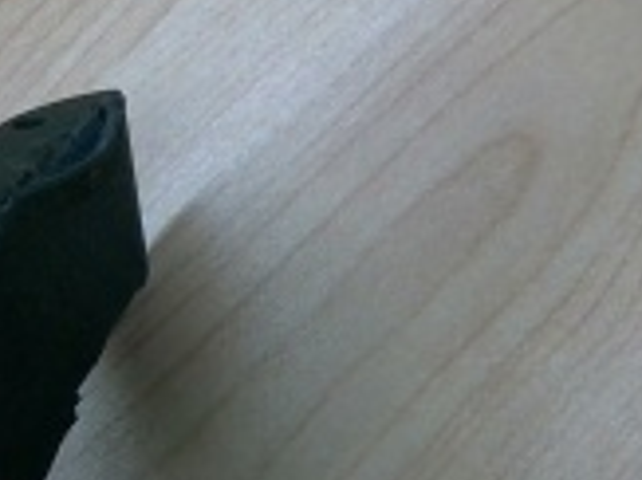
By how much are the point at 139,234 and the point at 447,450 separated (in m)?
0.042

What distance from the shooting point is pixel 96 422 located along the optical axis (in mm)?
100

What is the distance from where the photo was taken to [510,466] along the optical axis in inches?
3.63

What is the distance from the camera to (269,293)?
0.102 meters

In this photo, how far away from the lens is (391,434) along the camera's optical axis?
0.095m

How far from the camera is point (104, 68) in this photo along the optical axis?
0.113 m

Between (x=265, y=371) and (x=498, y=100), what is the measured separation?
4.3 cm

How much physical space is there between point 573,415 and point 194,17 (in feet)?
0.227

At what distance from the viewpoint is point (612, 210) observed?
99 mm

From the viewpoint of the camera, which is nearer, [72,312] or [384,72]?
[72,312]

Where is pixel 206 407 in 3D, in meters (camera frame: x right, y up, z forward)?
(-0.012, -0.018, 0.099)

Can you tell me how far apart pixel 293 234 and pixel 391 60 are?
0.026m

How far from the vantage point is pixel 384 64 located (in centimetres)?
10.9

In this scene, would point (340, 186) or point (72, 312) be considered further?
point (340, 186)

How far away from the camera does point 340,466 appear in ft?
0.311

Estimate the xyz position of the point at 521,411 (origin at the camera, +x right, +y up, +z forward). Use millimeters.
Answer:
(22, -19, 94)

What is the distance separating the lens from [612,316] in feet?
0.312

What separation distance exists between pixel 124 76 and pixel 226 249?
0.091 feet

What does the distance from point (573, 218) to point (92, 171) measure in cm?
5.4

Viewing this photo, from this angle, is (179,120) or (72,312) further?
(179,120)

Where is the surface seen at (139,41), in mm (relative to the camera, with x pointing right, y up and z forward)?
(-23, 26, 114)
